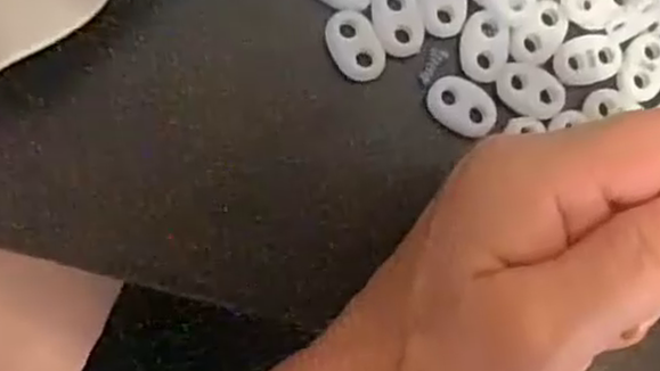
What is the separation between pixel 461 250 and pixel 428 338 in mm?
21

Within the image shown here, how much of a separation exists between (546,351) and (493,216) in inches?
1.26

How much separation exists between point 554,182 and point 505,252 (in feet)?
0.06

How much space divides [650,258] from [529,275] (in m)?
0.03

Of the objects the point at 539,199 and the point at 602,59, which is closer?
the point at 539,199

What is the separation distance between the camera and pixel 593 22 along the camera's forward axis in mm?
256

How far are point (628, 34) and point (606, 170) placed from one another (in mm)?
92

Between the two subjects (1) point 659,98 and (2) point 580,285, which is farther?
(1) point 659,98

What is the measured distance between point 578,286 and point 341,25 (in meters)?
0.12

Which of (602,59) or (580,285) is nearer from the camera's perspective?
(580,285)

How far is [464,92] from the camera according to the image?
252 mm

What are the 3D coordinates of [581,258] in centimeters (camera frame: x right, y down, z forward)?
(5.5, 1.6, 17.4)

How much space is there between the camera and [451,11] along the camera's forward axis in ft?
0.83

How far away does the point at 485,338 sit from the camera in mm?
174

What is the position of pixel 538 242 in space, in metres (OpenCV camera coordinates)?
(0.047, 0.013, 0.180)

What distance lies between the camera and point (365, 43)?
0.25 metres

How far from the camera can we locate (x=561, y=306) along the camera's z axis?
0.17 meters

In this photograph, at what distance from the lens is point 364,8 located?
0.822ft

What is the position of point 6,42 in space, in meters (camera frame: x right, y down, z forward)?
(-0.088, -0.039, 0.231)

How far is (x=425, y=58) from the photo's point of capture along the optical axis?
0.25 metres

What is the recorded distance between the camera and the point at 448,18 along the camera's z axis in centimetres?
25.5
